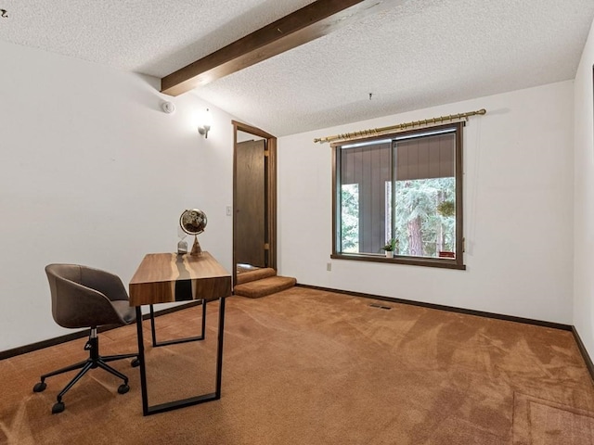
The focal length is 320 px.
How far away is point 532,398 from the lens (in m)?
1.89

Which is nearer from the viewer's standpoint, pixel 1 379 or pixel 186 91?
pixel 1 379

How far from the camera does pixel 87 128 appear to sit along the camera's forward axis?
2.97 metres

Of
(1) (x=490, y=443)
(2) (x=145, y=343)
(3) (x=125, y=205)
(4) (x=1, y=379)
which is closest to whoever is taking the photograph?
(1) (x=490, y=443)

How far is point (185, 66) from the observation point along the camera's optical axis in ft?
10.8

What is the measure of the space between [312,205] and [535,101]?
2.87 meters

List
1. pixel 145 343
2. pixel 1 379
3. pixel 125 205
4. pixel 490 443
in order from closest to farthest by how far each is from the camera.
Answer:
pixel 490 443 → pixel 1 379 → pixel 145 343 → pixel 125 205

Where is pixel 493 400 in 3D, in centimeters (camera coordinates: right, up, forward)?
(115, -105, 186)

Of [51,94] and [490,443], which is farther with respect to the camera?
[51,94]

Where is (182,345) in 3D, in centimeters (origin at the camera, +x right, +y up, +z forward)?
(-98, -105, 271)

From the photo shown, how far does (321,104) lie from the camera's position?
3.91 meters

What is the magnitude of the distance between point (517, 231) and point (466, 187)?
2.18 ft

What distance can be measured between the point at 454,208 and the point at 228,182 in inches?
115

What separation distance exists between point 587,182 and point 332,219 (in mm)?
2775

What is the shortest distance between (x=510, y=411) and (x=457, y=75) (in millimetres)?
2809

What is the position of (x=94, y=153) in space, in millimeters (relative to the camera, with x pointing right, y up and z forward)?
(-1931, 658, 3018)

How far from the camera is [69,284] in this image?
72.2 inches

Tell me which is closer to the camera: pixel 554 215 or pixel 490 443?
pixel 490 443

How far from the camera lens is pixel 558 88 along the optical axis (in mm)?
3020

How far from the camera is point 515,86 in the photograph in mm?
3152

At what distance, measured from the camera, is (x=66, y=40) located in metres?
2.61

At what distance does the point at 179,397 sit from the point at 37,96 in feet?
8.80

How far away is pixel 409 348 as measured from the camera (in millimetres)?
2623
